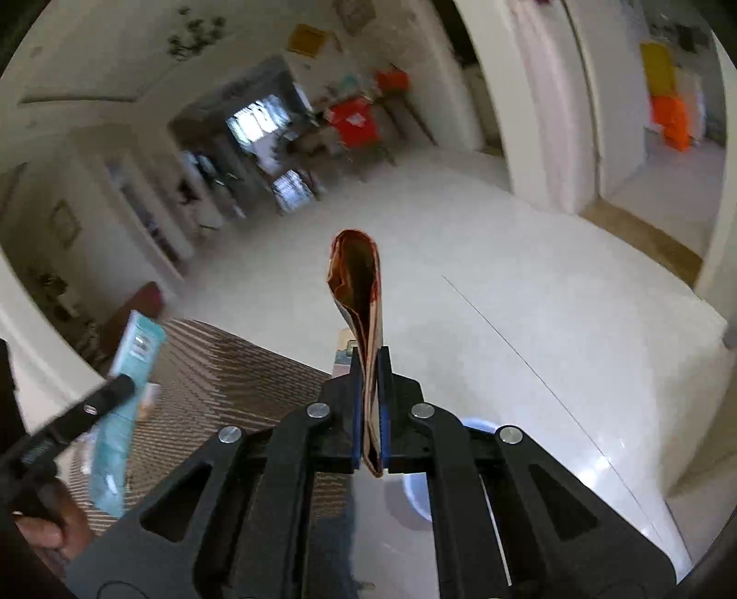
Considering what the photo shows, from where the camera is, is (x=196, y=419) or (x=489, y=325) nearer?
(x=196, y=419)

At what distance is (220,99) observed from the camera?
363.2cm

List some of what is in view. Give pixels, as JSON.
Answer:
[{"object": "blue packet", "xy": [133, 360]}]

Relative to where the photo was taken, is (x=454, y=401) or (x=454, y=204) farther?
(x=454, y=204)

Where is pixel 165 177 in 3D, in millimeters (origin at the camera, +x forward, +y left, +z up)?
(3491, 3352, 1805)

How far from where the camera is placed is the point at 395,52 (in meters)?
2.39

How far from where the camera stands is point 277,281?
6.856ft

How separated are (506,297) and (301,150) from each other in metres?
2.85

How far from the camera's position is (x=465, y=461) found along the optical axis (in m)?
0.06

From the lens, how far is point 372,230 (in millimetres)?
2070

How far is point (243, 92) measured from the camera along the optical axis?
146.73 inches

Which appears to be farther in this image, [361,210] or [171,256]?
[171,256]

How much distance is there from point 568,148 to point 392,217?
135.4 centimetres

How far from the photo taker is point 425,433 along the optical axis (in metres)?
0.07

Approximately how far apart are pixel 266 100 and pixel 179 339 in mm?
5131

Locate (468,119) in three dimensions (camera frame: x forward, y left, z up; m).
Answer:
(2.327, -0.971, 1.656)

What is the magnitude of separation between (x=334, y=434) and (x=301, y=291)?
182.0 centimetres

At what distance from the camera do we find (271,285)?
2080mm
